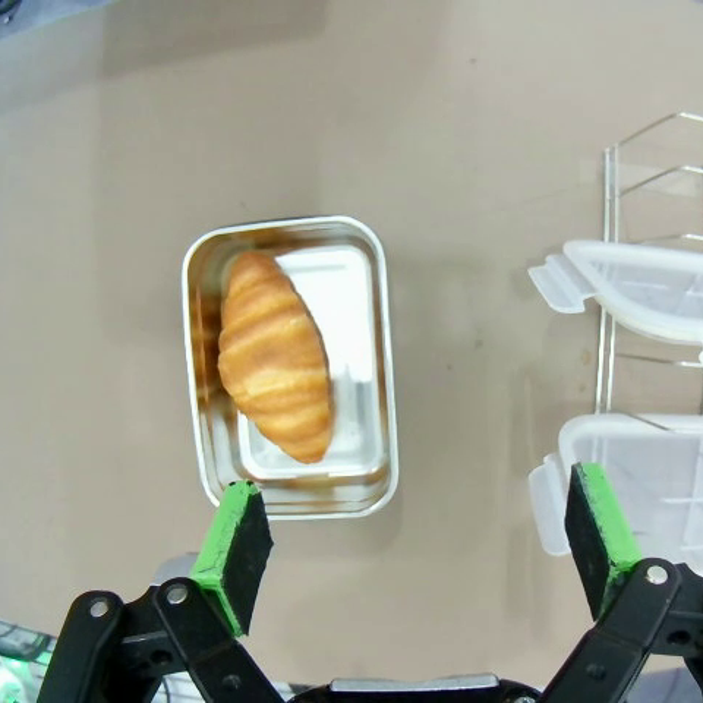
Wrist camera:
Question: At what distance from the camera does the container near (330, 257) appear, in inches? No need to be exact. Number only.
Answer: 14

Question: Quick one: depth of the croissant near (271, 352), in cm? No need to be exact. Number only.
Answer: 32

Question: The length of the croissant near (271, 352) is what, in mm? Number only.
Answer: 136

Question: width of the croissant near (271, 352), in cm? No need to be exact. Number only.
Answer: 7

